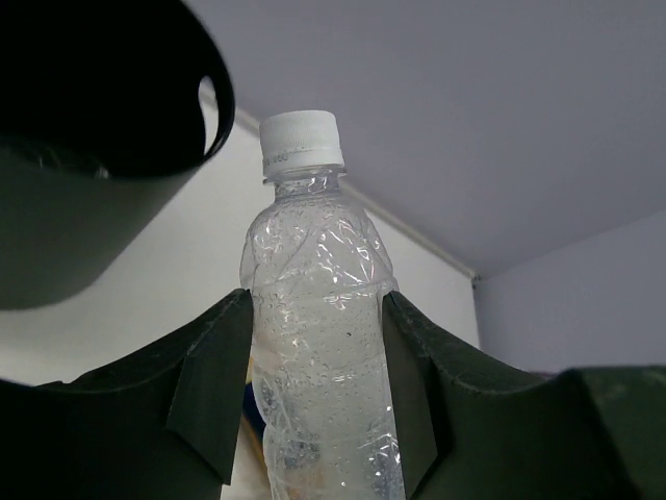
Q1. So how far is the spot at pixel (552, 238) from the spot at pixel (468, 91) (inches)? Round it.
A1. The distance from the spot at pixel (552, 238) to the spot at pixel (468, 91) is 17 in.

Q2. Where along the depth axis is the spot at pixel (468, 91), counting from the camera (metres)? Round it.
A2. From the viewpoint of this photo, the spot at pixel (468, 91) is 0.61 m away.

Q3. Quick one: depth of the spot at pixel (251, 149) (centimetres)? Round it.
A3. Along the camera's viewing axis, the spot at pixel (251, 149) is 65 cm out.

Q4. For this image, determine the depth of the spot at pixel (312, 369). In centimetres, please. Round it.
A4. The range from the camera to the spot at pixel (312, 369) is 14 cm.

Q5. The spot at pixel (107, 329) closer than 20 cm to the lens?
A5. no

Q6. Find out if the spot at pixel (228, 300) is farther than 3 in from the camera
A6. yes

